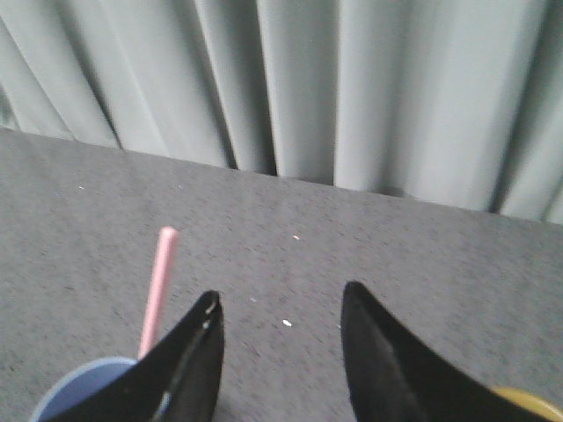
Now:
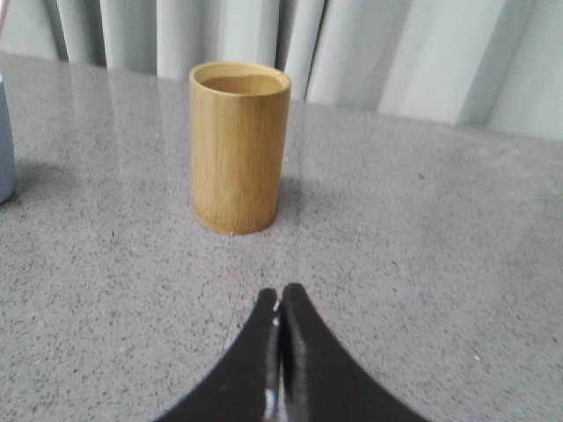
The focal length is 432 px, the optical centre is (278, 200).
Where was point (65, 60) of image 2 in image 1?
[231, 164]
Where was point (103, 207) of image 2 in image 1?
out of view
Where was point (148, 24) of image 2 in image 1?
[322, 122]
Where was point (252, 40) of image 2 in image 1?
[469, 149]
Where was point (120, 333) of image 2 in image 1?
out of view
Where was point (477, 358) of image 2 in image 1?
out of view
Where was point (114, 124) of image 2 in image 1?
[293, 303]
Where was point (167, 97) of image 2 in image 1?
[351, 232]
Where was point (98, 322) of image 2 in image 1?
out of view
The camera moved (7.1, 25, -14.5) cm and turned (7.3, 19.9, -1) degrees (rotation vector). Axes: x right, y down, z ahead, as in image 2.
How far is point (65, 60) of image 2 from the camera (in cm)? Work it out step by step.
Same point in image 1: (231, 164)
Lens distortion: small
Corrected for the turn = (231, 164) rotated by (-7.3, -19.9, 1) degrees = (67, 217)
Shift in y = 217 - 60 = 157 px
Pixels from centre = 217 - 200 = 17 px
Depth = (focal length * move down - pixels from centre * move ahead) / shift = (432 * 25 - 17 * (-14.5)) / 157 = (10800 - (-246.5)) / 157 = 11046.5 / 157 = 70.4 cm
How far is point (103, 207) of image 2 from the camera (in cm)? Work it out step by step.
Same point in image 1: out of view, so can't triangulate
Depth by eye: about 39.6 cm
